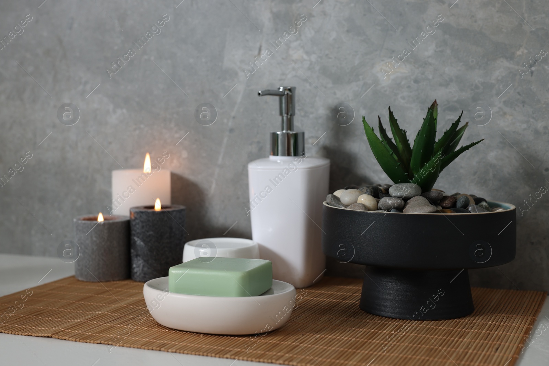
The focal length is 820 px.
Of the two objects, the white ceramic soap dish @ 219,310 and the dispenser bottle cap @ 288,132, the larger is the white ceramic soap dish.
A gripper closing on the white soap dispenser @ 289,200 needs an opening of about 7.3 centimetres.
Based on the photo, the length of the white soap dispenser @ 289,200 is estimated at 19.7 centimetres.
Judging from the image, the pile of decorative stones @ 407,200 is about 14.9 centimetres long.
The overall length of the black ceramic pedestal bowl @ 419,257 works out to 15.6 centimetres.
